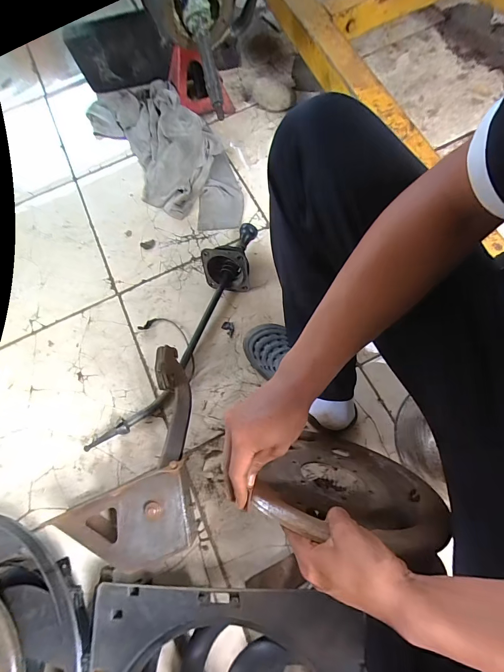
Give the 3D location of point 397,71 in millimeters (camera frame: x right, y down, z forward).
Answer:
(391, -712, 899)

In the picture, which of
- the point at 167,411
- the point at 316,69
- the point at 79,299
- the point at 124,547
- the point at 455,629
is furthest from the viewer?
the point at 316,69

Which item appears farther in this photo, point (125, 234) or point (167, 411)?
point (125, 234)

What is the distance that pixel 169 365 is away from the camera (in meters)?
0.61

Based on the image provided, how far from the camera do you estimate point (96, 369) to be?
0.72 m

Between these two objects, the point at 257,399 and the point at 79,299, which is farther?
the point at 79,299

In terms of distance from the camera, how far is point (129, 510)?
564 millimetres

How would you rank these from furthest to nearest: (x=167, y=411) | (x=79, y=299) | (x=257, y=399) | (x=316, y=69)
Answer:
(x=316, y=69) > (x=79, y=299) > (x=167, y=411) > (x=257, y=399)

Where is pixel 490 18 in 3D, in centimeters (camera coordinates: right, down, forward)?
(57.5, -76.4, 80.3)

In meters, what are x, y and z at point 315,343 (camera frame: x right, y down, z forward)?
(0.068, 0.008, 0.356)

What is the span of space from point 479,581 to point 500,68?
108.2 cm

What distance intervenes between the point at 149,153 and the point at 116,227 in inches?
8.85

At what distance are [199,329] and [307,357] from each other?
0.41m

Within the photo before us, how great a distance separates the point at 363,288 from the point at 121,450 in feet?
1.87

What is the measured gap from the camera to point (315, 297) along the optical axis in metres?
0.46

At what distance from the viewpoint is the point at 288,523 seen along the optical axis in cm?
36.1

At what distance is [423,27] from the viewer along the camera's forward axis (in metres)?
0.86

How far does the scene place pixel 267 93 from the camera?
0.91 meters

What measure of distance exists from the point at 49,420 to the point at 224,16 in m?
0.89

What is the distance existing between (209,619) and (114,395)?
0.42m

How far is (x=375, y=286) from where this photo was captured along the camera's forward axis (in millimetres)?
311

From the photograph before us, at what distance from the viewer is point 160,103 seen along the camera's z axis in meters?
0.87
